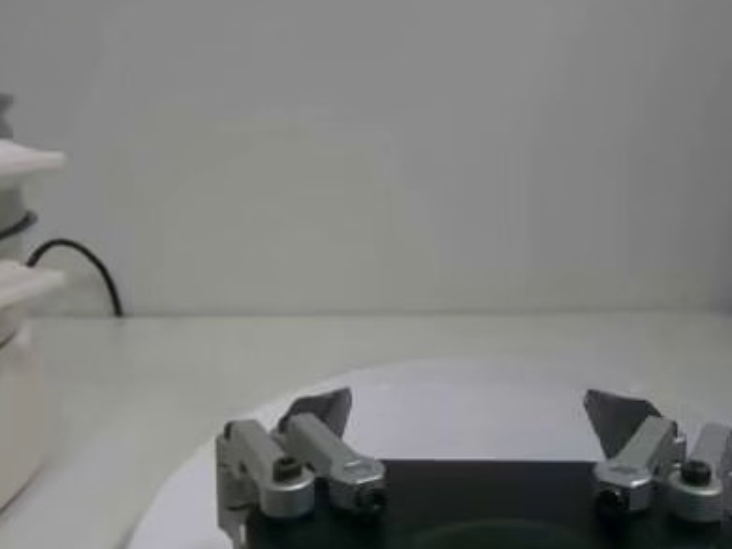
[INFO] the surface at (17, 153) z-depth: 0.312 meters
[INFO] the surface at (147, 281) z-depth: 0.680 meters
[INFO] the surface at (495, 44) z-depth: 0.563 meters
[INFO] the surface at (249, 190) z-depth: 0.638 meters
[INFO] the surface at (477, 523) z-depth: 0.138 meters
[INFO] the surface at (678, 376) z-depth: 0.461 meters
